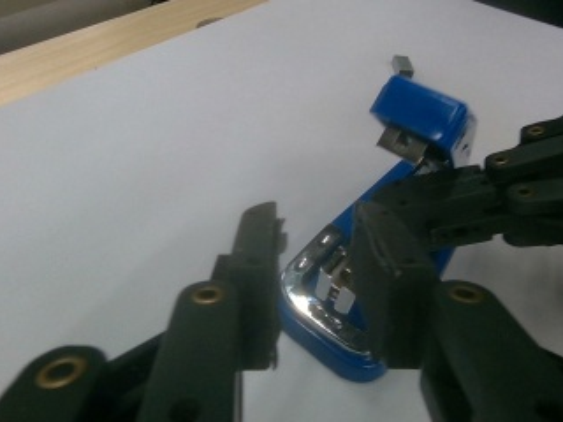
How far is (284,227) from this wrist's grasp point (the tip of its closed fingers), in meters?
0.09

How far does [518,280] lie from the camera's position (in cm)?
19.2

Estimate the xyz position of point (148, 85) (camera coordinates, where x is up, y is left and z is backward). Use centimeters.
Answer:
(8.8, 9.3, -26.6)

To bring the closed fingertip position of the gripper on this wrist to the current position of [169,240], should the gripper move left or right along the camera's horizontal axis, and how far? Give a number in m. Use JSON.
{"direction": "left", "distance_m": 0.063}

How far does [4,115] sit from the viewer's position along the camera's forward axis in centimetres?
22.9

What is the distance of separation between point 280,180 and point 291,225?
1.31 inches

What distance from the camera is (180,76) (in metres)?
0.28

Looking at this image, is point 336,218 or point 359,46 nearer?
point 336,218

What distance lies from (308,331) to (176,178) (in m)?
0.11

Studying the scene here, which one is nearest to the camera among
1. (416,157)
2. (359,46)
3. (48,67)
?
(416,157)

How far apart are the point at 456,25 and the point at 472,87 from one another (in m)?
0.12

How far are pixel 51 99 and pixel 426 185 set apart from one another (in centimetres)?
23.6

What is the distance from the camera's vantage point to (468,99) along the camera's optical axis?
30.3 cm

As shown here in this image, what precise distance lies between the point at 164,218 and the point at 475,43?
349 mm

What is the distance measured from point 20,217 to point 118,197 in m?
0.05

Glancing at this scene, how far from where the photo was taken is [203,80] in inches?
10.95

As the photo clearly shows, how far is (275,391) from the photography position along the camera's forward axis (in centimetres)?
14.5

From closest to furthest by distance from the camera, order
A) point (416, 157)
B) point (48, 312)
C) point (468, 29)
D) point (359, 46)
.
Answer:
point (416, 157), point (48, 312), point (359, 46), point (468, 29)

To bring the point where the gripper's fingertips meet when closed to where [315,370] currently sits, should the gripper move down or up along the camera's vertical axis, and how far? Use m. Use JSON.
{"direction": "down", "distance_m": 0.056}

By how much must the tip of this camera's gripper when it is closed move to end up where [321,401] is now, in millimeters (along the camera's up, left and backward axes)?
(-65, -6, -31)

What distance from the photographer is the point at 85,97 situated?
0.25m

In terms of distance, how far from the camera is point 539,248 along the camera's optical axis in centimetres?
20.8

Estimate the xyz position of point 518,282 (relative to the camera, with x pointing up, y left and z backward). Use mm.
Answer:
(-36, -119, -192)

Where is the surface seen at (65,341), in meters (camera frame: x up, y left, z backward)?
(-0.051, 0.085, -0.148)

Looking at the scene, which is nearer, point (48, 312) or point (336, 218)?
point (48, 312)

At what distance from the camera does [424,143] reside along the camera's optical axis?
0.11 meters

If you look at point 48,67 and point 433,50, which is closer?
point 48,67
